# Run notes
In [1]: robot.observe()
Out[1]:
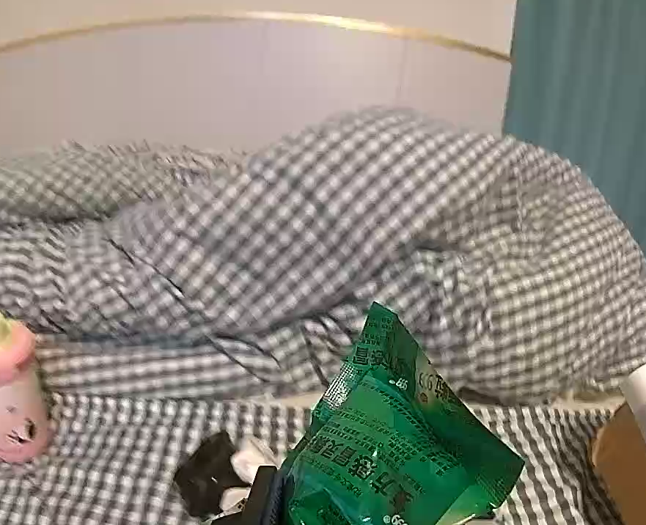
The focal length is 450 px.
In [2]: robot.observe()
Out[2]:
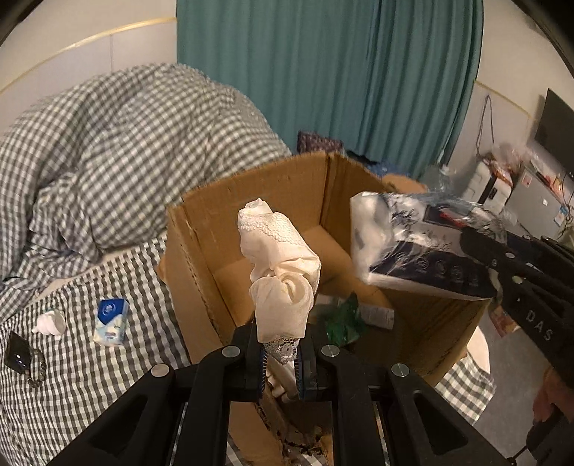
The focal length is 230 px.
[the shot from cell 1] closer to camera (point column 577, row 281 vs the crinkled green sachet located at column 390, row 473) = the crinkled green sachet located at column 390, row 473
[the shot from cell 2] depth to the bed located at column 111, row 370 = 21 cm
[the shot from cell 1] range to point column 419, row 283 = 48 cm
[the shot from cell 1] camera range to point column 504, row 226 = 56 cm
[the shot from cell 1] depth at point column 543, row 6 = 120 cm
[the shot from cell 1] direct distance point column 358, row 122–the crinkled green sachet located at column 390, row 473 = 46 cm
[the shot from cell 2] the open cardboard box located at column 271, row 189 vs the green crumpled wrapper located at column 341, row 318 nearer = the green crumpled wrapper
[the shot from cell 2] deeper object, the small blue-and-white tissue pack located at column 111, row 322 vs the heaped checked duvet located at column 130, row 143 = the heaped checked duvet
